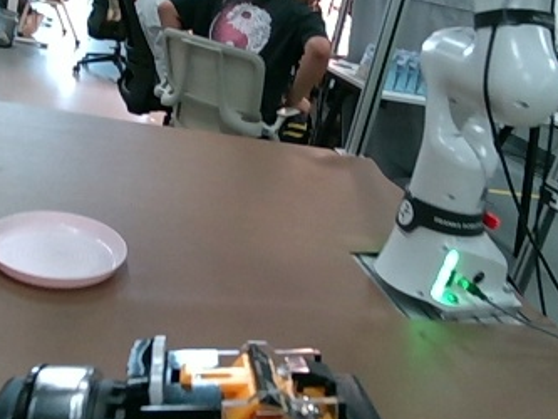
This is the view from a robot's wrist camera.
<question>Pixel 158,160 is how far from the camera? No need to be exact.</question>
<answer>4 feet</answer>
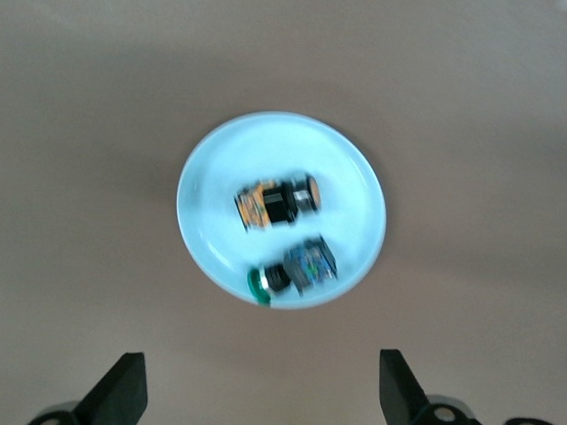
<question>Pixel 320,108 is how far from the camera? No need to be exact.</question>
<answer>1 foot</answer>
